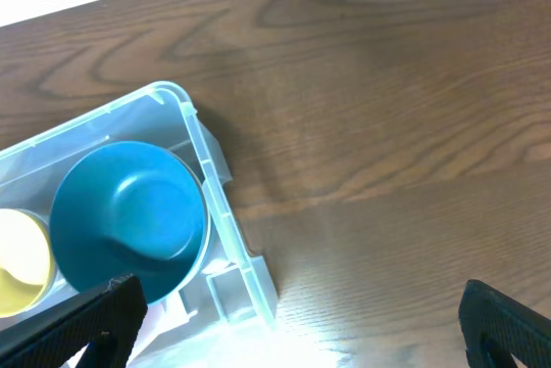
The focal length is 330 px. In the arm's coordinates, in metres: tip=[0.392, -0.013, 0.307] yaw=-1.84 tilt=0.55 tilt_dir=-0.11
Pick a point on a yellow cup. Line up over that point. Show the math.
Yellow cup: pixel (15, 271)
Where the gripper would land: (322, 240)
Offset right in the image ≈ -0.354 m
Offset up in the image ≈ -0.039 m
Image right, in the arm's axes = (cos(yaw), sin(yaw)) = (cos(-1.84), sin(-1.84)) = (-0.266, -0.964)
Image up, in the arm's axes = (-sin(yaw), cos(yaw)) = (0.964, -0.266)
Move = offset right * image right + offset up * image up = -0.354 * (-0.266, -0.964) + (-0.039) * (0.964, -0.266) = (0.057, 0.352) m
Target = tip + move = (0.392, -0.013) + (0.057, 0.352) = (0.449, 0.339) m
Length of the move = sqrt(0.057^2 + 0.352^2) = 0.357 m
Lined up before the move (within 0.02 m)? 0.357 >= 0.02, so no
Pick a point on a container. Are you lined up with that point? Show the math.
Container: pixel (223, 305)
Where the gripper would land: (322, 240)
Offset right in the image ≈ -0.122 m
Offset up in the image ≈ -0.081 m
Image right, in the arm's axes = (cos(yaw), sin(yaw)) = (cos(-1.84), sin(-1.84)) = (-0.266, -0.964)
Image up, in the arm's axes = (-sin(yaw), cos(yaw)) = (0.964, -0.266)
Move = offset right * image right + offset up * image up = -0.122 * (-0.266, -0.964) + (-0.081) * (0.964, -0.266) = (-0.046, 0.139) m
Target = tip + move = (0.392, -0.013) + (-0.046, 0.139) = (0.346, 0.126) m
Length of the move = sqrt((-0.046)^2 + 0.139^2) = 0.146 m
Lined up (within 0.02 m)? 0.146 >= 0.02, so no
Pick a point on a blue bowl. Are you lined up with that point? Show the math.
Blue bowl: pixel (131, 218)
Where the gripper would land: (322, 240)
Offset right in the image ≈ -0.227 m
Offset up in the image ≈ 0.025 m
Image right, in the arm's axes = (cos(yaw), sin(yaw)) = (cos(-1.84), sin(-1.84)) = (-0.266, -0.964)
Image up, in the arm's axes = (-sin(yaw), cos(yaw)) = (0.964, -0.266)
Move = offset right * image right + offset up * image up = -0.227 * (-0.266, -0.964) + 0.025 * (0.964, -0.266) = (0.084, 0.212) m
Target = tip + move = (0.392, -0.013) + (0.084, 0.212) = (0.476, 0.199) m
Length of the move = sqrt(0.084^2 + 0.212^2) = 0.228 m
Lined up (within 0.02 m)? 0.228 >= 0.02, so no
